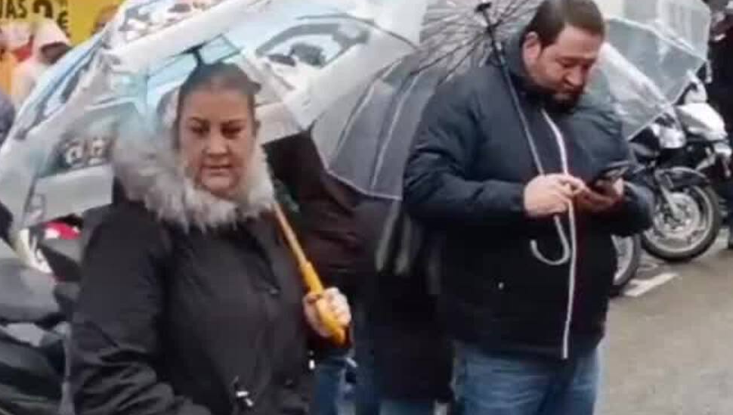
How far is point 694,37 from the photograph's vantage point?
15.0 ft

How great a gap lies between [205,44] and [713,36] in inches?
270

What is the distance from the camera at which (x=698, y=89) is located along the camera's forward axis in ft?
32.5

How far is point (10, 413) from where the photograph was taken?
16.7 feet

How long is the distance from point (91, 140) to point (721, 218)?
6.28 m

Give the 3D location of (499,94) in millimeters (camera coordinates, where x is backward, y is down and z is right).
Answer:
(-3427, -271, 319)

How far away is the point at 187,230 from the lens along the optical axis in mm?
2602

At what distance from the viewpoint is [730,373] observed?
6331mm

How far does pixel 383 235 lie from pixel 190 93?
1593mm

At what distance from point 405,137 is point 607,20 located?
78 centimetres

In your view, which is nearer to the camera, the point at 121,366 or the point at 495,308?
the point at 121,366

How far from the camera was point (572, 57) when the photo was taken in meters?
3.32

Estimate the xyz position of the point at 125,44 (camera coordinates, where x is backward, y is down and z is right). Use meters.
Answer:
(-3.10, -0.35, -0.51)

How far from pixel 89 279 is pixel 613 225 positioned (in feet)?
4.52

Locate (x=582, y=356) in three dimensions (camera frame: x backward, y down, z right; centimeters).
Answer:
(-351, 37, 53)

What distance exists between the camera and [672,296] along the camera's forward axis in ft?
26.6

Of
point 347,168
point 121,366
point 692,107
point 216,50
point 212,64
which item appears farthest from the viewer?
point 692,107

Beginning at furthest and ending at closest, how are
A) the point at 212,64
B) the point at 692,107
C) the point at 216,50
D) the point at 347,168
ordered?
the point at 692,107
the point at 347,168
the point at 216,50
the point at 212,64

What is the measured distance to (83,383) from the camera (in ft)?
8.35

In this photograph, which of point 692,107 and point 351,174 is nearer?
point 351,174

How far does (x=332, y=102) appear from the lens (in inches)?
152

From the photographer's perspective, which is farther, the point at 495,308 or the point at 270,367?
the point at 495,308

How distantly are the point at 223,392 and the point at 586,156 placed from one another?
1237 millimetres
